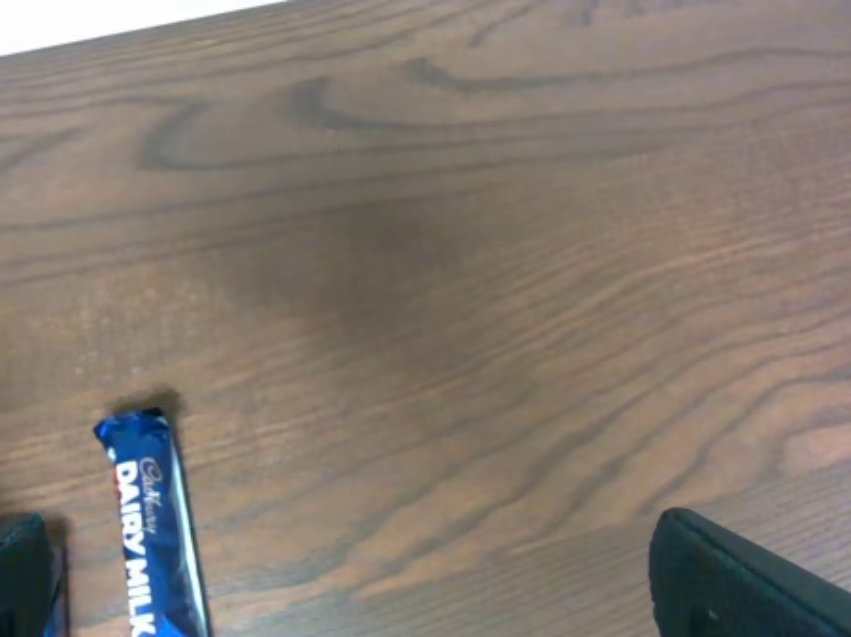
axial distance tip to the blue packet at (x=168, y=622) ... 112 mm
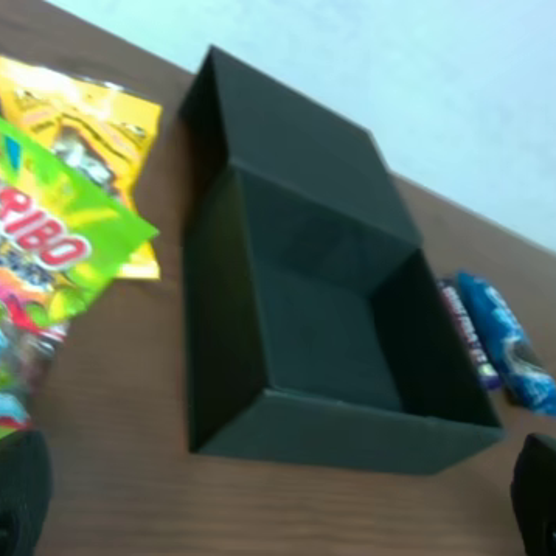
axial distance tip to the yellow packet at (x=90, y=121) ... 276 mm
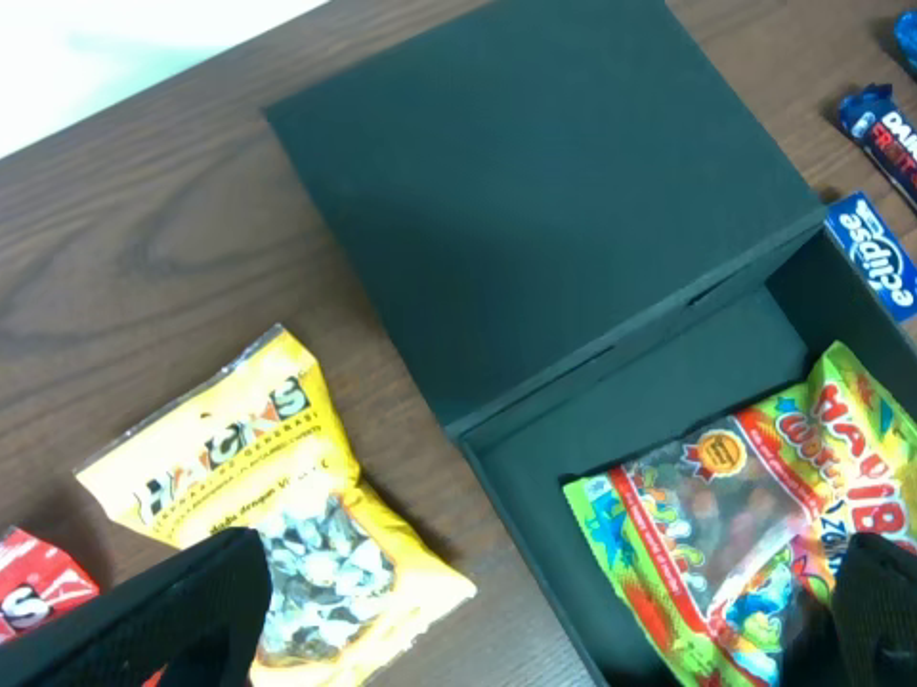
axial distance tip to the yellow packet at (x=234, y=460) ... 155 mm
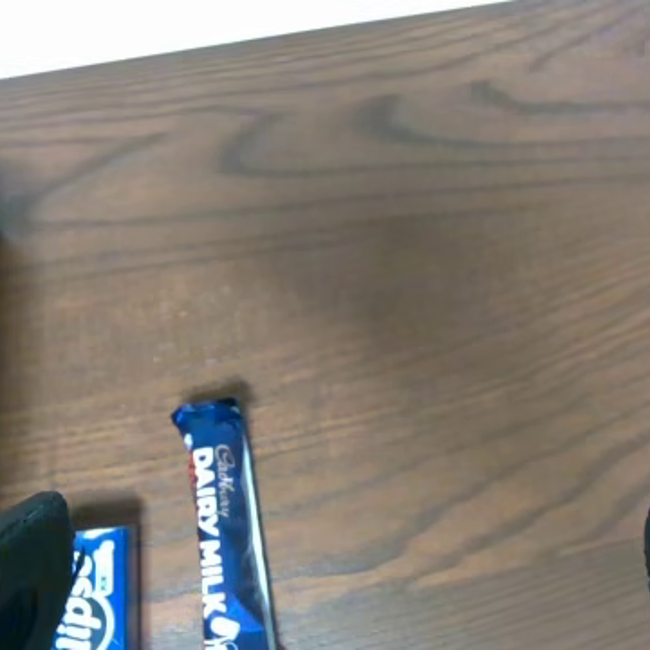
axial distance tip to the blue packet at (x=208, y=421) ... 171 mm
